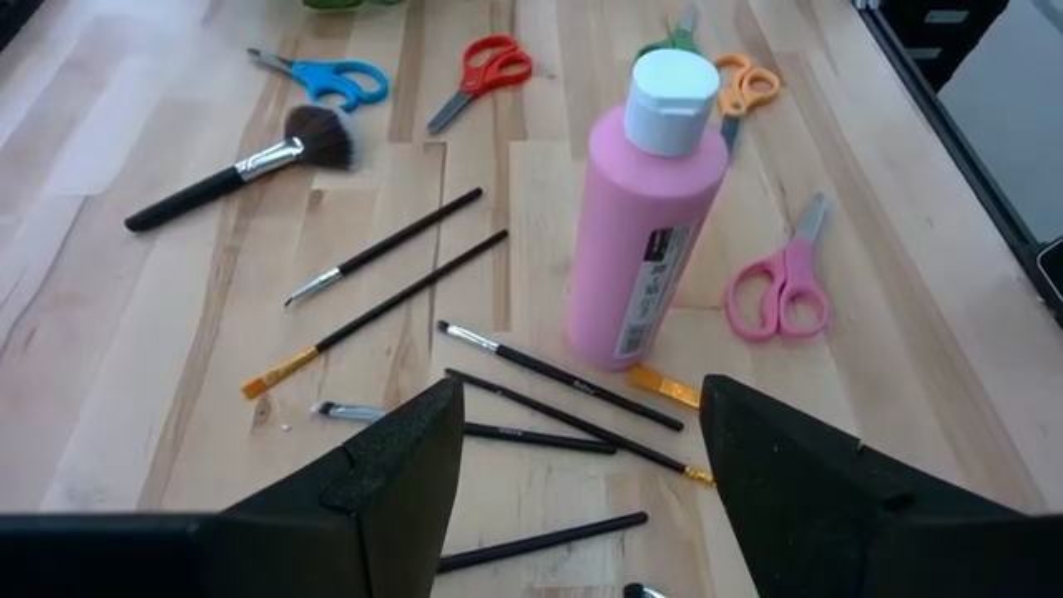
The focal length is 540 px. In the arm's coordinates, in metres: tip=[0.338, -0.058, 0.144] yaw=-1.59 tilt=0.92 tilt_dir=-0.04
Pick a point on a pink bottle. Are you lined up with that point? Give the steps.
Pink bottle: pixel (646, 216)
Spot straight below the gripper: (551, 536)
Offset right in the image ~ 0.029 m
Offset up in the image ~ 0.085 m
Image right, in the arm's axes = (cos(yaw), sin(yaw)) = (cos(-1.59), sin(-1.59)) = (-0.019, -1.000)
Image up, in the arm's axes = (-sin(yaw), cos(yaw)) = (1.000, -0.019)
Move = offset right * image right + offset up * image up = 0.029 * (-0.019, -1.000) + 0.085 * (1.000, -0.019) = (0.084, -0.031) m
New position = tip + move = (0.338, -0.058) + (0.084, -0.031) = (0.422, -0.089) m
Length of the move = sqrt(0.084**2 + (-0.031)**2) = 0.090 m
Lined up (within 0.02 m)? 0.090 >= 0.02, so no
